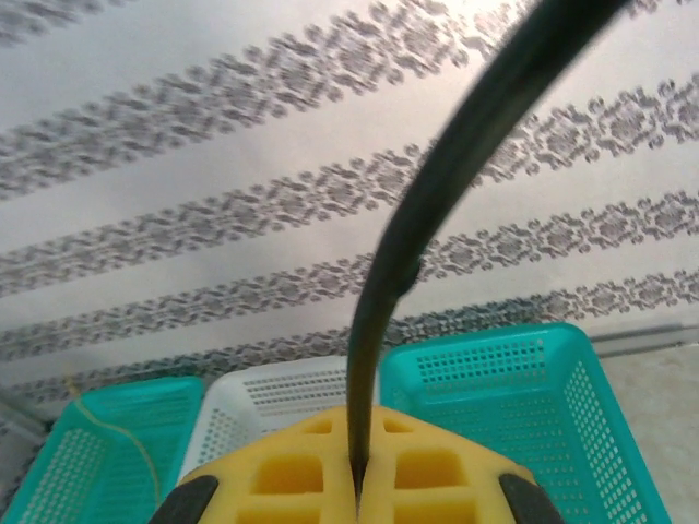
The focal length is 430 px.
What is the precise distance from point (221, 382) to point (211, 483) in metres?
0.62

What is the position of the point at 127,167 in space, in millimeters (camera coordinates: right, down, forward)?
(-247, -110, 474)

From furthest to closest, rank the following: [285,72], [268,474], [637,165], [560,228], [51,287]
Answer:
[51,287] > [560,228] > [637,165] > [285,72] > [268,474]

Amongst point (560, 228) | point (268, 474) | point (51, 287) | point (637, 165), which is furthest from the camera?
point (51, 287)

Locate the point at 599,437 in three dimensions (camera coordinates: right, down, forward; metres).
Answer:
(0.281, 0.192, 0.479)

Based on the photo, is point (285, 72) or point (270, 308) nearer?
point (285, 72)

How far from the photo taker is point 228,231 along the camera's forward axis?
1.750 ft

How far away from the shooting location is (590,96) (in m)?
0.40

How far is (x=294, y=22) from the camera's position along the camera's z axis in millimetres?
369

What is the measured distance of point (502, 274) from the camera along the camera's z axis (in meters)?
0.57

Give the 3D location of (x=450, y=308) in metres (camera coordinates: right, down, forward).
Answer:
(0.145, 0.060, 0.618)

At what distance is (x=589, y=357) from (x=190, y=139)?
513 mm

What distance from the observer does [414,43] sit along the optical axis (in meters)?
0.38

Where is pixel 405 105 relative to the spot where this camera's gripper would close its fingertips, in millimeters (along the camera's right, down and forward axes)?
(54, -192, 322)

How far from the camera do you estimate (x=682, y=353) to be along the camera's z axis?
57.8 centimetres

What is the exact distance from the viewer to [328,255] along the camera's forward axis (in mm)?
555

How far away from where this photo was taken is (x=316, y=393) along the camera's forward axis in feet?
2.11

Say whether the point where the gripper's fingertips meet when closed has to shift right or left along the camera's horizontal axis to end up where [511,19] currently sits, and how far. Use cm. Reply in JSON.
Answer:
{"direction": "right", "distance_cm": 13.6}

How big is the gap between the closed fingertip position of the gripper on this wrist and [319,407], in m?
0.60

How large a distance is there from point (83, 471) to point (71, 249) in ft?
1.26

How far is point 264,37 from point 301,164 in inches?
5.06

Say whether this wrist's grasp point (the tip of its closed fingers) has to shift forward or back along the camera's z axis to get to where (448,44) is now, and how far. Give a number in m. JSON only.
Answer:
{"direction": "forward", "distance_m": 0.283}

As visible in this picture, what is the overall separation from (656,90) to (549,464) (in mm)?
430

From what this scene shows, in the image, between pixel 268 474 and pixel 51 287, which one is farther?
pixel 51 287

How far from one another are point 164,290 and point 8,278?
0.22 meters

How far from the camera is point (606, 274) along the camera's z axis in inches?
22.01

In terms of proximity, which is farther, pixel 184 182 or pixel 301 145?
pixel 184 182
